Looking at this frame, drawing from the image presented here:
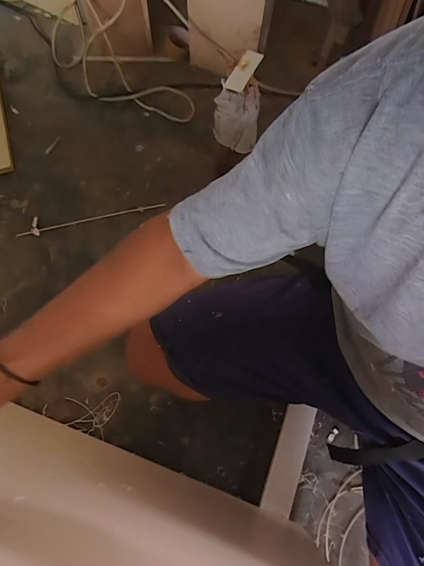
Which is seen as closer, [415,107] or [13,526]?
[415,107]

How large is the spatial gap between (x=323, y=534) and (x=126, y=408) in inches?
18.72

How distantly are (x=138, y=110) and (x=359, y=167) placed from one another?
1.015 metres

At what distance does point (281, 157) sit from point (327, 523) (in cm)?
75.2

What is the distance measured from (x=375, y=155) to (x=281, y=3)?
1.111m

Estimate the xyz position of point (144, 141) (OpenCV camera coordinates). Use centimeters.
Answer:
(-19.1, -39.9, 95.9)

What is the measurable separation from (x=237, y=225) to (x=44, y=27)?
135.5 cm

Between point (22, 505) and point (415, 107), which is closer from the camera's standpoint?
point (415, 107)

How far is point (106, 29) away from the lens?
3.001ft

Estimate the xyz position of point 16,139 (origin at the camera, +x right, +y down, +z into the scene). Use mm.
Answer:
(-566, -417, 984)

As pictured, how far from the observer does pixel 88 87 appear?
102.8 cm

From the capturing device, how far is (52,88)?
40.28 inches

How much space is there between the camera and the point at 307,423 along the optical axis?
75.4 centimetres

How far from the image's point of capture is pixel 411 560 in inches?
16.65

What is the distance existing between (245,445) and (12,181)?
91.7 cm

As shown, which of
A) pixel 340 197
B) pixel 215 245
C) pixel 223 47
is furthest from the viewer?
pixel 223 47

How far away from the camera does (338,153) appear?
8.71 inches

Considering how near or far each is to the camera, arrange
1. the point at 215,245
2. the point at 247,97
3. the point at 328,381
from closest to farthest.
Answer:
1. the point at 215,245
2. the point at 328,381
3. the point at 247,97

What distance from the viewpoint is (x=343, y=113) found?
0.214 meters

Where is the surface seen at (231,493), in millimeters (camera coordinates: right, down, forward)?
(40, 428, 690)

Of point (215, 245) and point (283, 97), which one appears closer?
point (215, 245)

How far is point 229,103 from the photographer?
70.8 centimetres

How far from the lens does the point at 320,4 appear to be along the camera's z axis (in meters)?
1.147
